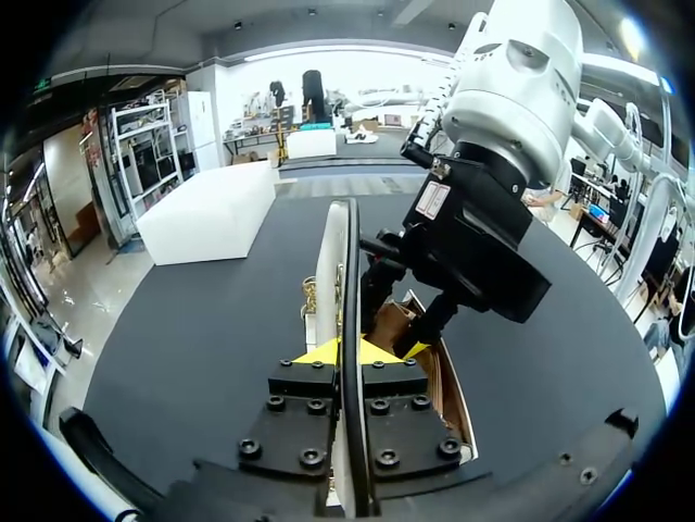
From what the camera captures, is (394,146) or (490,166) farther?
(394,146)

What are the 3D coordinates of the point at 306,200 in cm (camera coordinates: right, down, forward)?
(-14.0, -20.4, 77.4)

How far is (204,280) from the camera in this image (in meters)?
0.446

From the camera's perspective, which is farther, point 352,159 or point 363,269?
point 352,159

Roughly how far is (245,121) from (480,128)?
6.118 meters

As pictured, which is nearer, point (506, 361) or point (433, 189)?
point (433, 189)

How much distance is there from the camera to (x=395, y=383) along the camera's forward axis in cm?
7.4

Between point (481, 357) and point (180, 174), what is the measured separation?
4267 millimetres

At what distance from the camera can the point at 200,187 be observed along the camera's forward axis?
21.33 inches

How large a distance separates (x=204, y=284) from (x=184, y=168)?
4.220m

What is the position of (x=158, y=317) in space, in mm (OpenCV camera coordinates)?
(-396, 121, 350)

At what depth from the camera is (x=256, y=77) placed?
396.1cm

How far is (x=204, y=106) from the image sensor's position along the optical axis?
3591 millimetres

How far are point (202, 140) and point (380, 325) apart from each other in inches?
215.73

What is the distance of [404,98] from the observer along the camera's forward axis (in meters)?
1.189

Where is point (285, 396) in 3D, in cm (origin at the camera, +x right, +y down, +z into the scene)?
(-2.3, 5.1, 7.2)

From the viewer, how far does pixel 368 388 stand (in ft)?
0.244

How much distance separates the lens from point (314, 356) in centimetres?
9.7

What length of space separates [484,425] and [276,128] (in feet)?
19.229

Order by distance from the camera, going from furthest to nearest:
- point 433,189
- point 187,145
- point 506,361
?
point 187,145 > point 506,361 > point 433,189

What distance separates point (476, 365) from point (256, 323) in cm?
35.6

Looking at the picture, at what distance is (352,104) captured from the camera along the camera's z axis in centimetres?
127.7

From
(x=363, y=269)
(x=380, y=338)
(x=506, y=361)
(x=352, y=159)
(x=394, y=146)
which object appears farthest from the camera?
(x=394, y=146)
